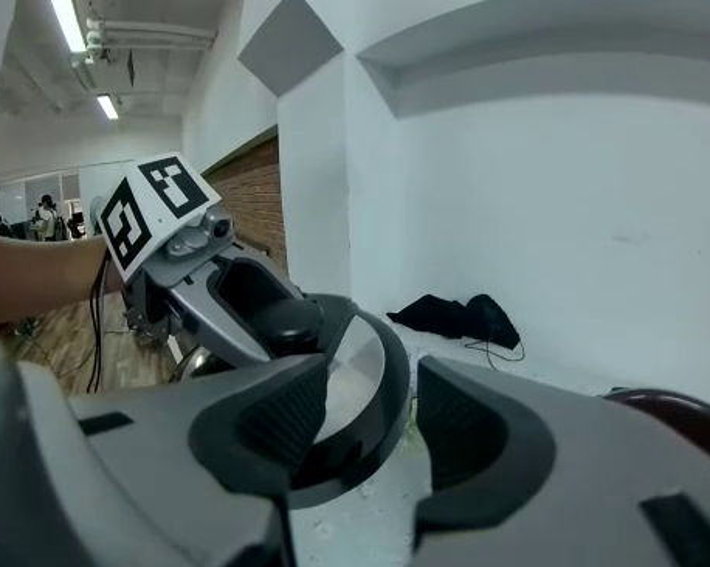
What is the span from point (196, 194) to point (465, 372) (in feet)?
0.74

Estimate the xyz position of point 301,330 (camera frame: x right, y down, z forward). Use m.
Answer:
(-0.040, 0.035, 0.175)

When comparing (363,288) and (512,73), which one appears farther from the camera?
(363,288)

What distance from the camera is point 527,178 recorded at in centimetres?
38.5

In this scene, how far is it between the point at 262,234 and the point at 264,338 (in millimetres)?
1567

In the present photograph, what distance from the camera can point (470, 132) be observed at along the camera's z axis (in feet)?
1.42

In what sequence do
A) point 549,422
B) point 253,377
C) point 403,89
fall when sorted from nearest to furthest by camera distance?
1. point 549,422
2. point 253,377
3. point 403,89

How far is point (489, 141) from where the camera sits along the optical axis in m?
0.41

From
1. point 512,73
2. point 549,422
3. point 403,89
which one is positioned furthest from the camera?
point 403,89

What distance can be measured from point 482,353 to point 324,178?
59.1 centimetres

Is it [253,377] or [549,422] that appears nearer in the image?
[549,422]

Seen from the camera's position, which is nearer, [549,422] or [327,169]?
[549,422]

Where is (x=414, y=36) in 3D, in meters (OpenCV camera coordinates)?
(0.118, -0.525, 0.325)

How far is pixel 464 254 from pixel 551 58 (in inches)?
19.70

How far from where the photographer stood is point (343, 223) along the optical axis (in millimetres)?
591

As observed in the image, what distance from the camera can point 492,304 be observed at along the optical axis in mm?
506

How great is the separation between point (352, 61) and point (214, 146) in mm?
1842

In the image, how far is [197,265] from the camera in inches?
6.85

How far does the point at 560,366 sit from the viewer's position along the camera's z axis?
41.4 centimetres

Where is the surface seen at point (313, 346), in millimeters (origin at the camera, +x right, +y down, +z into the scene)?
(-31, 48, 180)

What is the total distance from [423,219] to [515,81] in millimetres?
410

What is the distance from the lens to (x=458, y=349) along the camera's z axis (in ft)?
1.67

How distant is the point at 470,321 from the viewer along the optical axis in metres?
0.51
